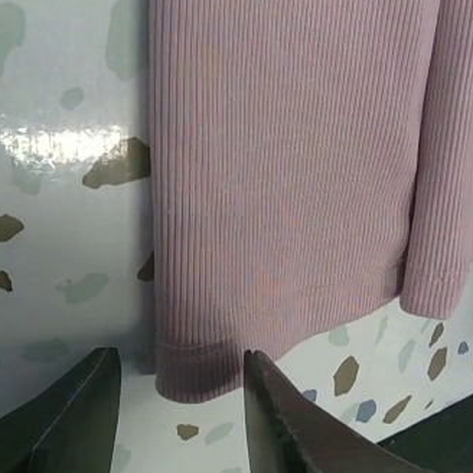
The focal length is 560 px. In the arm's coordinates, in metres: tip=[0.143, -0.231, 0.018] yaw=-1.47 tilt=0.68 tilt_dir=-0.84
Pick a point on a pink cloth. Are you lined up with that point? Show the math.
Pink cloth: pixel (371, 81)
Going straight down, the gripper lands at: (173, 354)
Error right in the image ~ 0.065 m
Error up in the image ~ 0.066 m
Image right, in the arm's axes = (cos(yaw), sin(yaw)) = (cos(-1.47), sin(-1.47)) = (0.101, -0.995)
Image up, in the arm's axes = (-sin(yaw), cos(yaw)) = (0.995, 0.101)
Move = error right * image right + error up * image up = 0.065 * (0.101, -0.995) + 0.066 * (0.995, 0.101) = (0.072, -0.058) m
Target = tip + move = (0.143, -0.231) + (0.072, -0.058) = (0.215, -0.289) m
Length of the move = sqrt(0.072**2 + (-0.058)**2) = 0.092 m
Lined up (within 0.02 m)? 0.092 >= 0.02, so no
